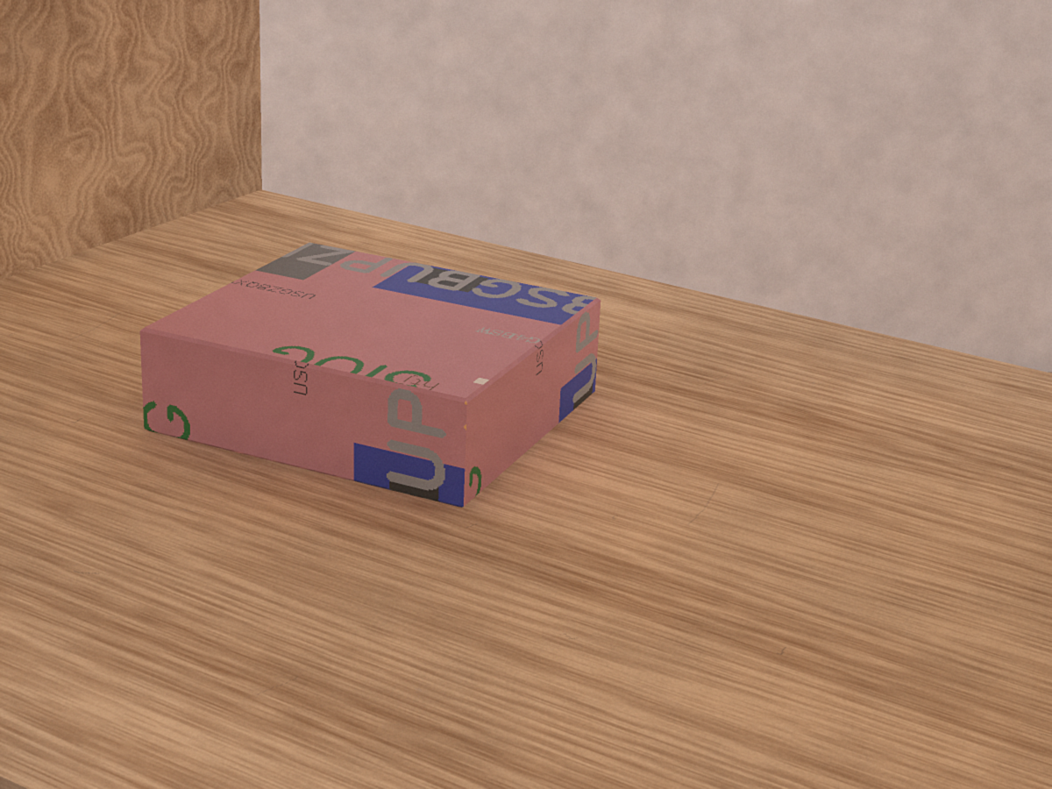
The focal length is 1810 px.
Operator: Has the point at (373, 278) got more than 300mm of space between it and the camera? (Y/N)
Robot: Y
Operator: How far does the box at pixel (373, 370) lie from the point of view of this shot in mm?
Robot: 414mm
Operator: Does the point at (956, 183) lie farther from the camera than the point at (250, 280)? (Y/N)
Robot: Y
Operator: Need the closer of the point at (892, 302) and the point at (883, 428) to the camera.
Robot: The point at (883, 428)
Operator: What's the distance from my viewpoint to the point at (851, 683) in mm?
Robot: 349mm
